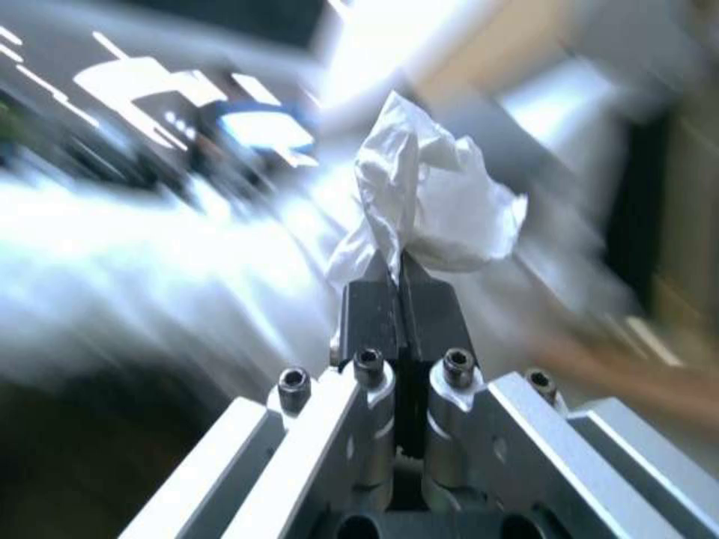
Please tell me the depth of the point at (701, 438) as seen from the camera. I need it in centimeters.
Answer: 31.9
